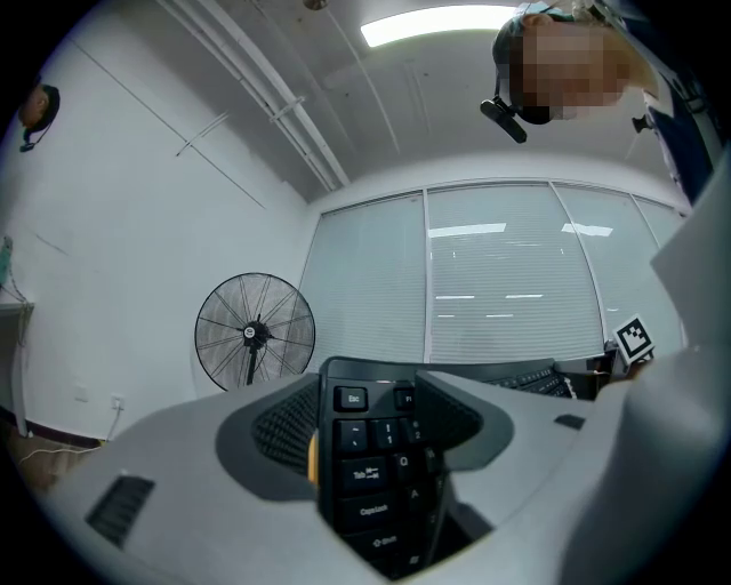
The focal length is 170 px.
How far from the camera would you say the point at (504,267) is? 33.9 in
Tell me how far into the scene the standing fan located at (254,333) sits, measured from the camera. 35.0 in
Of the point at (266,192) and the point at (291,185), which is a longer way from the camera? the point at (291,185)
